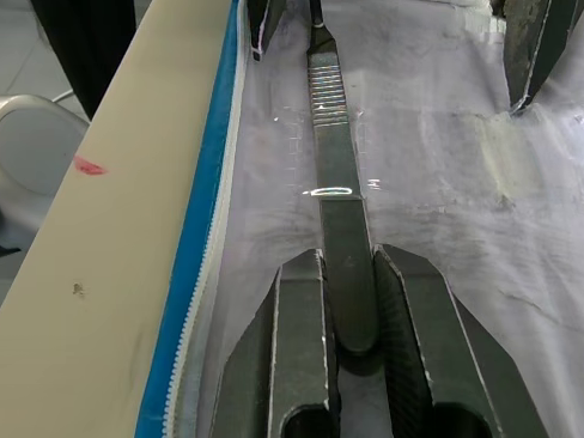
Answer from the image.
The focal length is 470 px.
the point at (340, 190) z distance from camera:
11 centimeters
the point at (486, 286) z-depth:
10 centimeters
the point at (384, 271) camera depth:
9 centimeters
the point at (558, 254) z distance from camera:
11 centimeters
the point at (533, 89) z-depth:
13 centimeters
measured depth of the point at (417, 0):
16 centimeters
distance camera to the point at (401, 115):
13 centimeters
